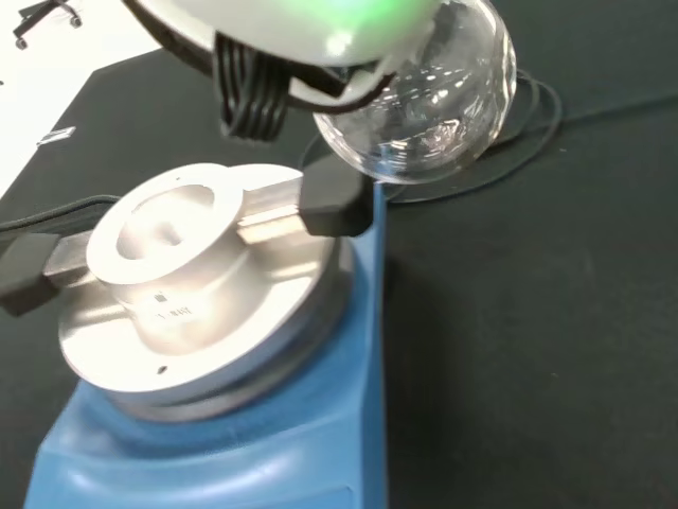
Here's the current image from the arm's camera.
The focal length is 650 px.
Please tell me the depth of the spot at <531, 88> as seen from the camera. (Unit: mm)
~480 mm
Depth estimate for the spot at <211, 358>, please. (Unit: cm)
~26.2 cm
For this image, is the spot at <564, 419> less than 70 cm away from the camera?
Yes
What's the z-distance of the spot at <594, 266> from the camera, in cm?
~34.6 cm
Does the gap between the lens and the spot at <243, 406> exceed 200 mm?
Yes
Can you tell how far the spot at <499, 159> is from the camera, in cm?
~43.5 cm
